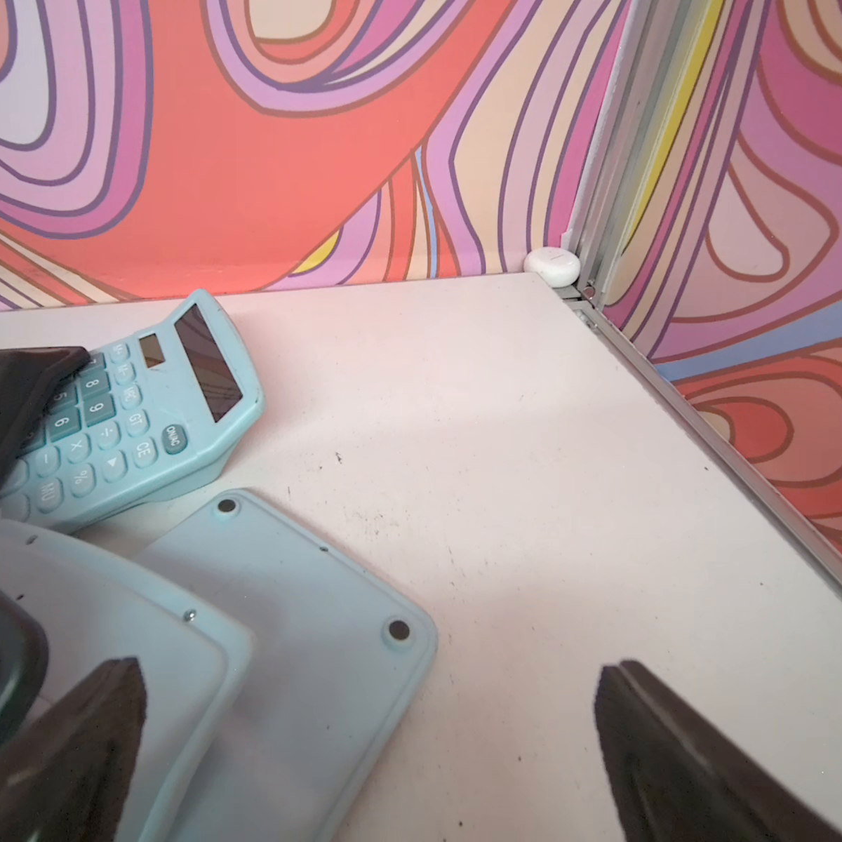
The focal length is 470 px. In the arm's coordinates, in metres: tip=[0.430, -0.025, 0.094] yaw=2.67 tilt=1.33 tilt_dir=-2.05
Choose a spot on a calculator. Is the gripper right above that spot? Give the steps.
Calculator: at (137, 433)
Going straight down, the gripper lands at: (370, 808)
Error right in the picture ≈ -0.118 m
Error up in the picture ≈ 0.133 m
Picture right, in the arm's axes = (cos(yaw), sin(yaw)) = (cos(2.67), sin(2.67)) = (-0.891, 0.454)
Picture up, in the arm's axes = (-sin(yaw), cos(yaw)) = (-0.454, -0.891)
Move = error right * picture right + error up * picture up = -0.118 * (-0.891, 0.454) + 0.133 * (-0.454, -0.891) = (0.045, -0.172) m
New position = tip + move = (0.430, -0.025) + (0.045, -0.172) = (0.475, -0.197) m
Length of the move = sqrt(0.045^2 + (-0.172)^2) = 0.178 m
Lined up (within 0.02 m)? 0.178 >= 0.02, so no
